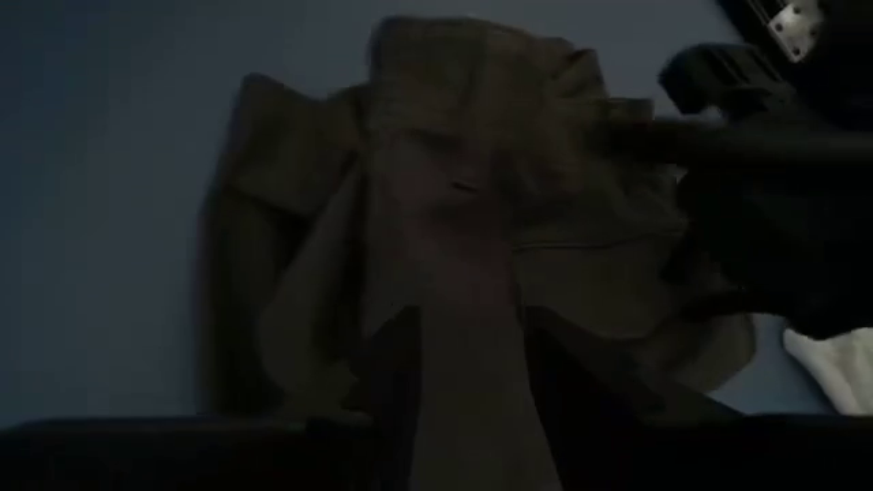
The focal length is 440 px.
Seen from the camera, does the garment @ column 344, row 237 have to move closer or farther to get over to the white cloth @ column 835, row 359? -> farther
To get to the garment @ column 344, row 237 in this view, which way must the white cloth @ column 835, row 359 slide, left or right? -> left
To drag the white cloth @ column 835, row 359 across to the garment @ column 344, row 237, does it go up or down in the image? -> up
